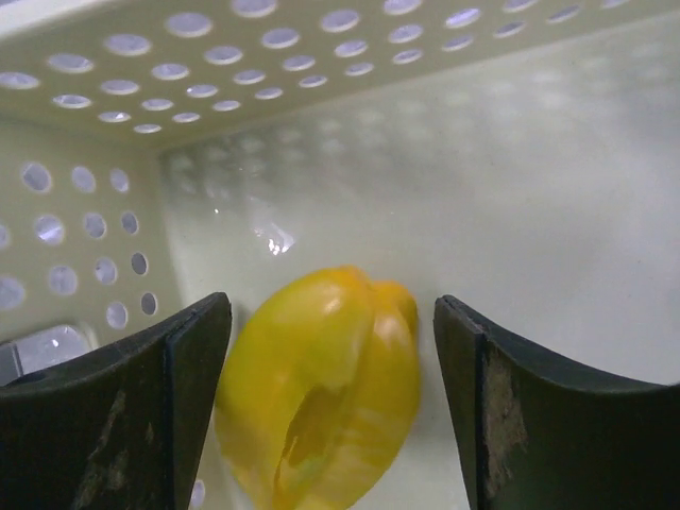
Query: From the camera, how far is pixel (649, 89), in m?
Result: I'd estimate 0.130 meters.
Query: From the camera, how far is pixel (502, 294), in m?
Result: I'd estimate 0.145 meters.
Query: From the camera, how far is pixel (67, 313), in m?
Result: I'd estimate 0.116 meters.
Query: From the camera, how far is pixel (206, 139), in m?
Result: I'd estimate 0.154 meters.
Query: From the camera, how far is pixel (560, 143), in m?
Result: I'd estimate 0.136 meters.
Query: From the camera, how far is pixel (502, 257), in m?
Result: I'd estimate 0.143 meters.
